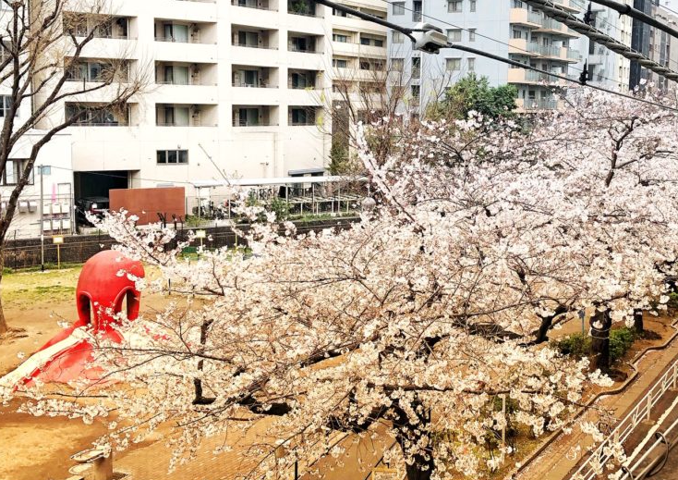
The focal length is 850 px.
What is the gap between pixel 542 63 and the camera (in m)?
62.2

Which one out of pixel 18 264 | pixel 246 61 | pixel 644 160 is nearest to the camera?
pixel 644 160

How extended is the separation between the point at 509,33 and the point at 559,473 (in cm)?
4527

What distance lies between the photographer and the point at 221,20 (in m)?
46.2

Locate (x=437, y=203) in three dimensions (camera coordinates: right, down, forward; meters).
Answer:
(2.07, -0.76, 17.85)

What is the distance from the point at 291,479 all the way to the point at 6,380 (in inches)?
425

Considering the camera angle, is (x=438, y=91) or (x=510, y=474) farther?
(x=438, y=91)

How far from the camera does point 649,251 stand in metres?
20.0

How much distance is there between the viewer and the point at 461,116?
4529cm

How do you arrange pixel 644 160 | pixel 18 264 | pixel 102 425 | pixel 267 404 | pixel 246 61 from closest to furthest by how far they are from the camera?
pixel 267 404 < pixel 102 425 < pixel 644 160 < pixel 18 264 < pixel 246 61

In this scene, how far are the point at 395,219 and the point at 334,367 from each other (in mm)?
4570

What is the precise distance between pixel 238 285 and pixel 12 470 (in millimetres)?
6734

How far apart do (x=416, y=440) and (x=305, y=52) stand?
41.1 metres

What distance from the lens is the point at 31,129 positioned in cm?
3824

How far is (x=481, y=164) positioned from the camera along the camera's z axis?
26671 mm

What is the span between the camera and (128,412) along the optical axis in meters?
13.1

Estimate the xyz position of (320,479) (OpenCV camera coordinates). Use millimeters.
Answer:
(-310, 4121, 14527)

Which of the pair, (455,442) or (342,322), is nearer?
(342,322)

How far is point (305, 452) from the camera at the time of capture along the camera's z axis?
12.1 m

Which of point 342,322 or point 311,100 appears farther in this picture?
point 311,100

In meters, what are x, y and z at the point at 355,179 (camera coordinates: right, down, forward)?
(0.65, -2.38, 33.94)

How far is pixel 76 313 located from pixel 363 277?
60.5 feet

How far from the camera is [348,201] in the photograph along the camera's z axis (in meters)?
44.7
